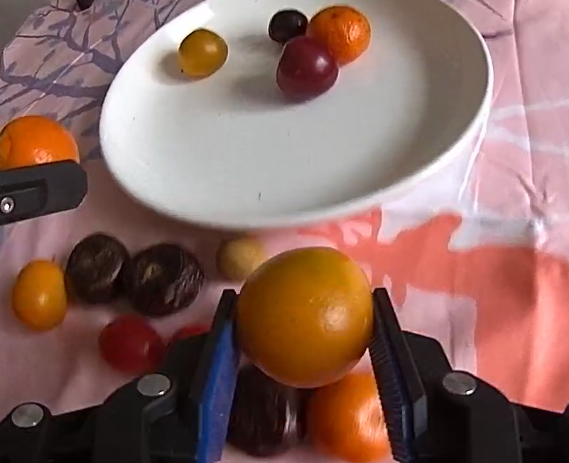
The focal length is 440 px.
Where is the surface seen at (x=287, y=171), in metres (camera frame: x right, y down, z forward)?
(0.002, -0.034, 0.247)

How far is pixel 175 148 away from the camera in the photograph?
277mm

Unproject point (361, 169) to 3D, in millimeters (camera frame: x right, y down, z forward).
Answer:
(42, -34, 236)

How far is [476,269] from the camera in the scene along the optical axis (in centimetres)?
19.5

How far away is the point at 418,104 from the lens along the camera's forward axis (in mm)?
254

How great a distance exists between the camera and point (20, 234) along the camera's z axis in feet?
0.896

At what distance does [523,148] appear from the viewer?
0.742 ft

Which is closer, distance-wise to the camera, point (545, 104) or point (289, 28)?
point (545, 104)

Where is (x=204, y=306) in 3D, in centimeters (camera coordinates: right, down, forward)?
(-4.0, 3.8, 21.6)

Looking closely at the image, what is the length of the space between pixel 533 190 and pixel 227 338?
0.627ft

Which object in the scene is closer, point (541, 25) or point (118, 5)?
point (541, 25)

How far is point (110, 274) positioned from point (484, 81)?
0.232 metres

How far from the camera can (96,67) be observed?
0.382 meters

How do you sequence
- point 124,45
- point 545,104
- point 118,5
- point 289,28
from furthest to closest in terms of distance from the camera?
point 118,5 > point 124,45 > point 289,28 > point 545,104

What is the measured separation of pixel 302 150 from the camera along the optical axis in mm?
253

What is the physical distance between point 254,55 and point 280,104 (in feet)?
0.219

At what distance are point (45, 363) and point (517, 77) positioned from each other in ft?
1.152

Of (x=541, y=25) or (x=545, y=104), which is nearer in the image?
(x=545, y=104)

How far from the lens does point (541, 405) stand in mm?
153

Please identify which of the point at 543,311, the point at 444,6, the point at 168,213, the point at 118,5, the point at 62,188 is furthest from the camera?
the point at 118,5

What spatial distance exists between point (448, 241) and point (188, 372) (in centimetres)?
16.2

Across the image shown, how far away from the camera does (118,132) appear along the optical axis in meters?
0.268

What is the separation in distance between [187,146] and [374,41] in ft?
0.512
